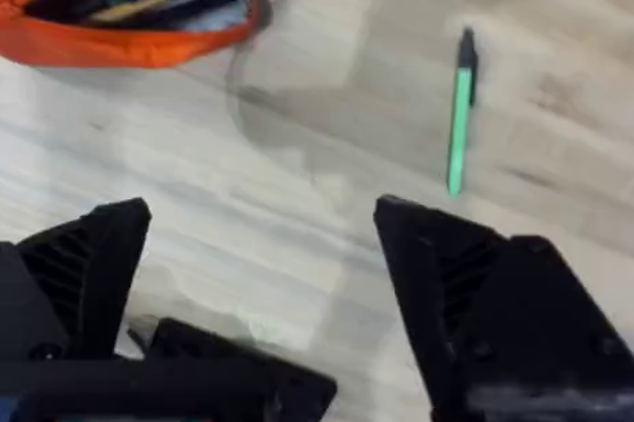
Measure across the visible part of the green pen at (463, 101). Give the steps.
Physical size ≈ 14.2 cm
Endpoints: (453, 196), (471, 29)
Apparent size = √((471 − 453)² + (196 − 29)²) = 168 px
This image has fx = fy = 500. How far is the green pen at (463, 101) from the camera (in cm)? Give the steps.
Depth = focal length × physical size ÷ apparent size = 500 × 14.2 ÷ 168 = 42.3 cm
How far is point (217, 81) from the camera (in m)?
0.44
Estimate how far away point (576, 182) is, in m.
0.44
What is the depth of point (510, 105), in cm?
42.2
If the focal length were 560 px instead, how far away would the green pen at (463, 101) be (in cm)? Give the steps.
Depth = focal length × physical size ÷ apparent size = 560 × 14.2 ÷ 168 = 47.3 cm
